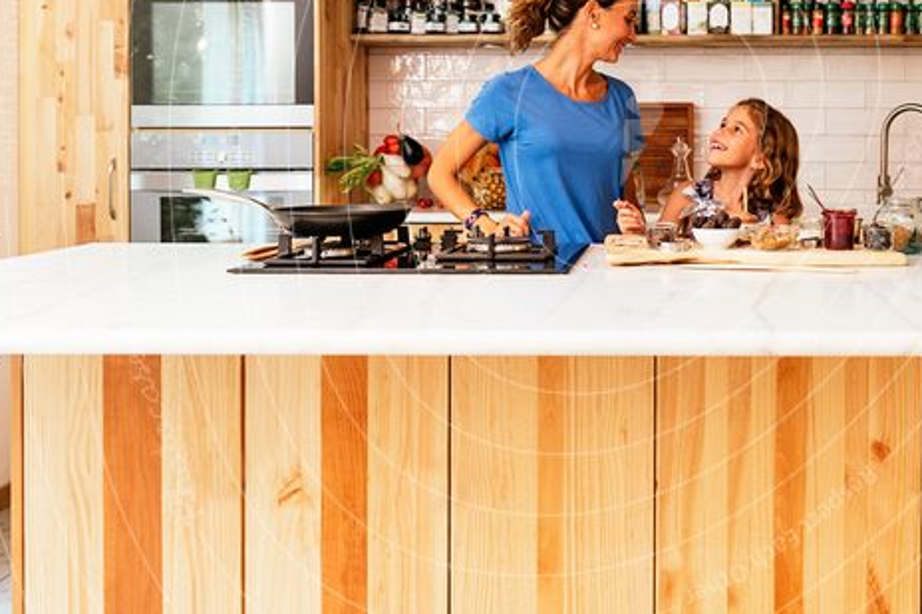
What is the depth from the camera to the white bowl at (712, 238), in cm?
241.2
